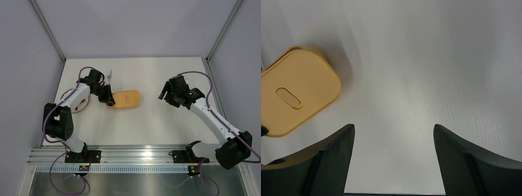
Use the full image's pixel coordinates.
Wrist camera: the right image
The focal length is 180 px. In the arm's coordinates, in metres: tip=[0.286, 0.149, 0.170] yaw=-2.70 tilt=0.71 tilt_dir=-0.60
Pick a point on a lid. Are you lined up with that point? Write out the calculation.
Lid: pixel (294, 96)
Where the gripper would land if lowered straight down: (433, 92)
Error right in the image ≈ -0.214 m
Error up in the image ≈ -0.006 m
Image right, in the arm's axes = (cos(yaw), sin(yaw)) = (cos(-2.70), sin(-2.70)) = (-0.904, -0.427)
Image up, in the arm's axes = (-sin(yaw), cos(yaw)) = (0.427, -0.904)
Move = error right × image right + error up × image up = -0.214 × (-0.904, -0.427) + (-0.006) × (0.427, -0.904) = (0.191, 0.097) m
Goal = tip + move = (0.286, 0.149) + (0.191, 0.097) = (0.477, 0.246) m
Distance to move = √(0.191² + 0.097²) = 0.214 m
Lined up (within 0.02 m)? 0.214 ≥ 0.02, so no
